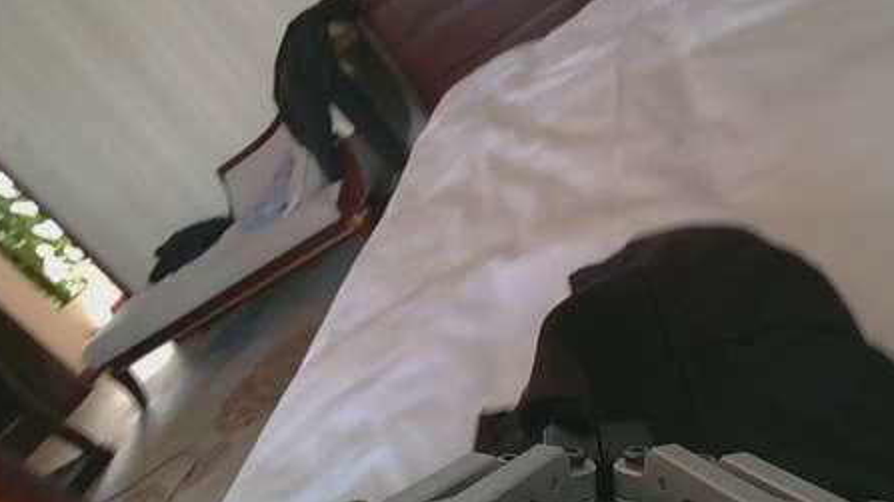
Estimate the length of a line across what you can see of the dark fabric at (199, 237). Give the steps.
Actual size ≈ 42.8 cm
Opposite edges: (156, 264), (228, 219)
Size in pixels = √((228 - 156)² + (264 - 219)²) = 85 px
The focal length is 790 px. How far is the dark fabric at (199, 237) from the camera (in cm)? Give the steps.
Distance = focal length · actual size / size in pixels = 790 · 42.8 / 85 = 397.8 cm
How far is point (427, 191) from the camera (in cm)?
111.6
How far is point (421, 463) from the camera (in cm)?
54.0
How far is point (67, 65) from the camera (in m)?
3.61
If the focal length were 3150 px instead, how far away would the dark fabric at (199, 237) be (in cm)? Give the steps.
Distance = focal length · actual size / size in pixels = 3150 · 42.8 / 85 = 1586.1 cm
